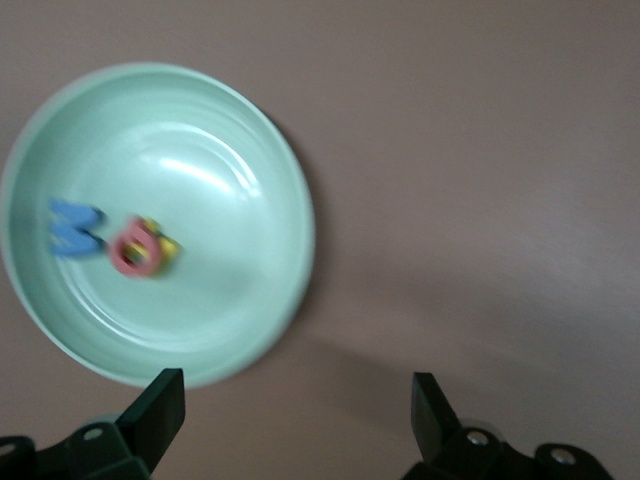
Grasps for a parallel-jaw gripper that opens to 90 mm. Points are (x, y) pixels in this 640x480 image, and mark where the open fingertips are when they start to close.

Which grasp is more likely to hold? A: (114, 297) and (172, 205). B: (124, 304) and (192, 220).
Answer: A

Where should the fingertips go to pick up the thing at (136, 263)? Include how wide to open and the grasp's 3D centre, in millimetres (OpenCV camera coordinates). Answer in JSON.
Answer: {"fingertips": [[105, 293], [179, 205]], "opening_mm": 80, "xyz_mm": [-122, 4, 259]}

